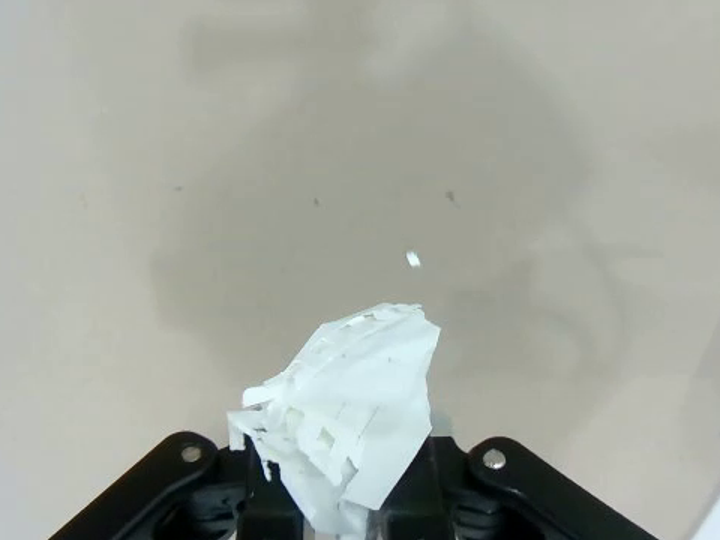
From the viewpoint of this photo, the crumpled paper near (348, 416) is 10.4 cm away.
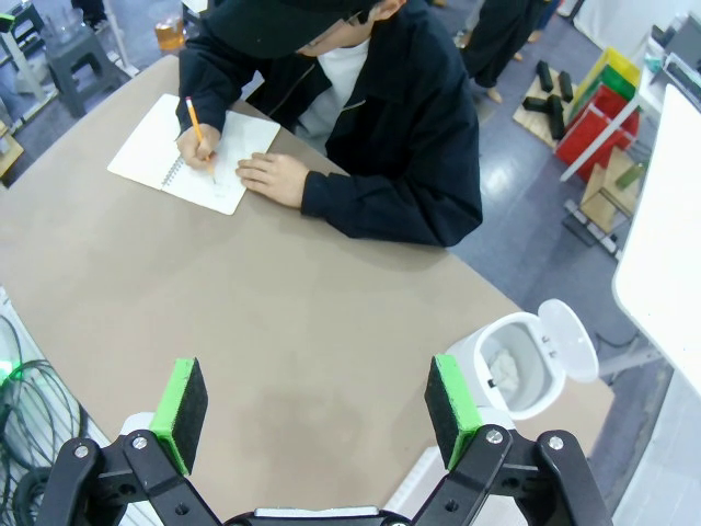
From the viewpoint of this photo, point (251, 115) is 72.1 cm away.
